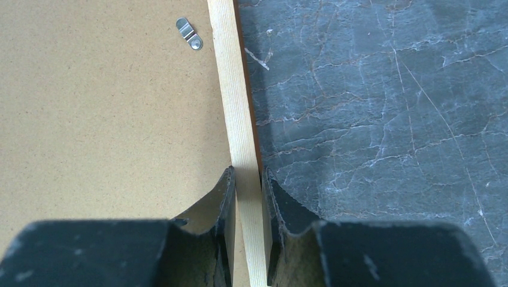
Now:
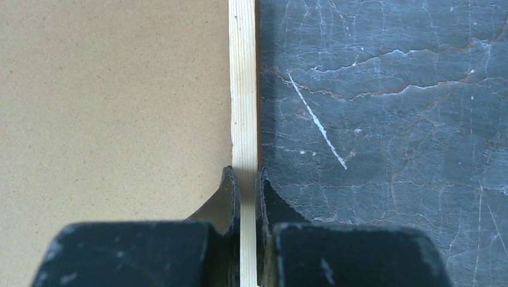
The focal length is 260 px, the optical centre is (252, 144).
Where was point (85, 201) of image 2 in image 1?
[38, 168]
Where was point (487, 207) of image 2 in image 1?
[405, 67]
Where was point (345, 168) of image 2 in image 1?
[268, 68]
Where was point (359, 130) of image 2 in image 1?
[270, 30]
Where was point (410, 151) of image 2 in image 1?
[321, 36]
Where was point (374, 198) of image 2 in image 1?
[301, 89]
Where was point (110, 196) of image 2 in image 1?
[59, 156]
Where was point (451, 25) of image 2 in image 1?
out of view
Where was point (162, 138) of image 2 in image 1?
[93, 86]
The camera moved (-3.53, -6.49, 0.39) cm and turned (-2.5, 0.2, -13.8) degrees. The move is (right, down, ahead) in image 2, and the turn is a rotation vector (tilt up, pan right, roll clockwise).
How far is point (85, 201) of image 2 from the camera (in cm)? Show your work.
In image 1: (38, 168)
Lens distortion: small
Without the rotation = (38, 168) rotated by (2.5, -0.2, 13.8) degrees = (38, 105)
Parallax in y = 105 - 201 = -96 px
Pixels from centre = 105 - 144 = -39 px
Depth = (focal length * move down - pixels from centre * move ahead) / parallax = (260 * (-6.49) - (-39) * 0.39) / (-96) = (-1687.4 - (-15.21)) / (-96) = -1672.19 / (-96) = 17.4 cm
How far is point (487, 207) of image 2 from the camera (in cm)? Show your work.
In image 1: (405, 67)
Lens distortion: small
Without the rotation = (405, 67) rotated by (2.5, -0.2, 13.8) degrees = (421, 94)
Parallax in y = 94 - 207 = -113 px
Pixels from centre = 94 - 144 = -50 px
Depth = (focal length * move down - pixels from centre * move ahead) / parallax = (260 * (-6.49) - (-50) * 0.39) / (-113) = (-1687.4 - (-19.5)) / (-113) = -1667.9 / (-113) = 14.8 cm
